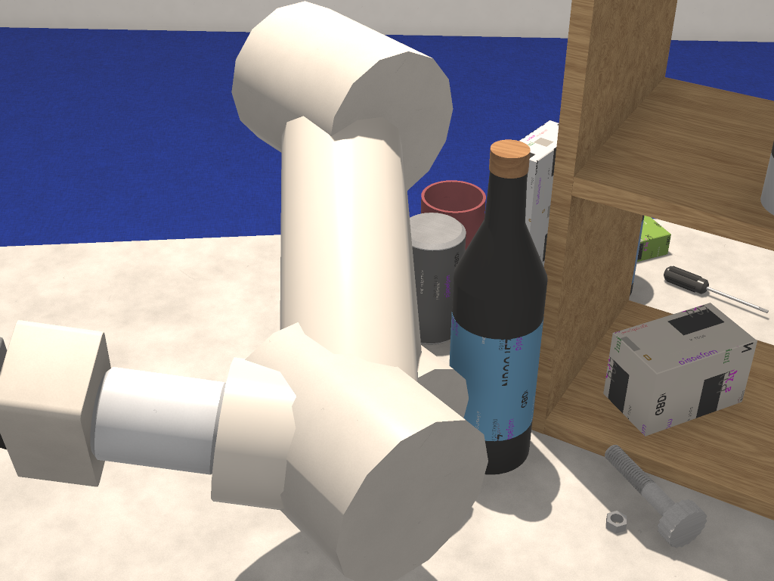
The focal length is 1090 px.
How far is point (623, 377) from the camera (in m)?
0.98
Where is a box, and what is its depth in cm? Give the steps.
Position in the image: (678, 368)
Edge pixels: (603, 393), (755, 339)
Size in the image = √((755 − 603)² + (393 − 339)²) = 161 px
Physical size ≈ 14.4 cm
Distance = focal length × physical size ÷ size in the image = 1090 × 14.4 ÷ 161 = 97.5 cm
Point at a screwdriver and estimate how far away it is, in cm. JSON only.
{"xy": [698, 284], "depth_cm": 117.5}
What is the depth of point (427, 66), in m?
0.68
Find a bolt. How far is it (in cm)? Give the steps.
Position in the image: (675, 517)
Edge pixels: (607, 449), (695, 537)
Size in the image = √((695 − 607)² + (537 − 449)²) = 124 px
Physical size ≈ 10.6 cm
Distance = focal length × physical size ÷ size in the image = 1090 × 10.6 ÷ 124 = 93.2 cm
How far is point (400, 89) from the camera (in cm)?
67.9
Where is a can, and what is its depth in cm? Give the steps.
Position in the image: (435, 271)
Edge pixels: (436, 213), (448, 340)
Size in the image = √((448 − 436)² + (340 − 213)²) = 128 px
Physical size ≈ 13.1 cm
Distance = focal length × physical size ÷ size in the image = 1090 × 13.1 ÷ 128 = 111.6 cm
